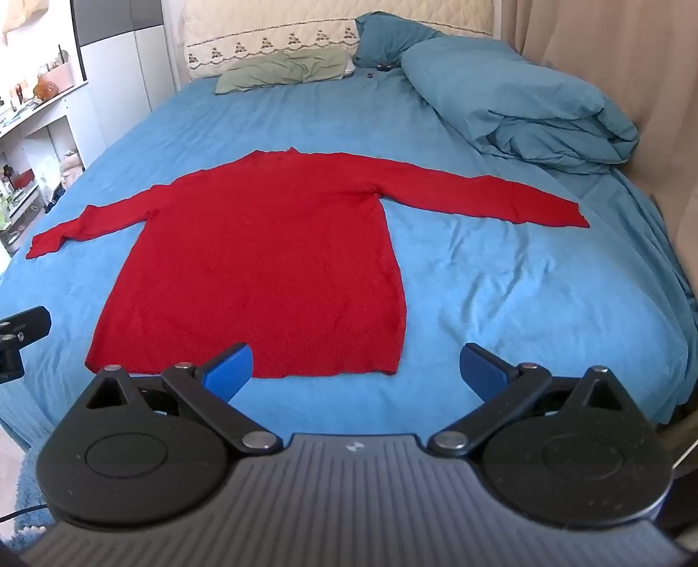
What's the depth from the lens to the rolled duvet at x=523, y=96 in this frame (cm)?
About 53.9 cm.

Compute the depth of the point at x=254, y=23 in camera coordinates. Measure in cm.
About 130.8 cm.

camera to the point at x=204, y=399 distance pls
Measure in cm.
The depth is 7.1 cm.

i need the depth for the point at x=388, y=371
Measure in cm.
31.1 cm, roughly.

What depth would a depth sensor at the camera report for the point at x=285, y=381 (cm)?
31.0 cm from the camera.

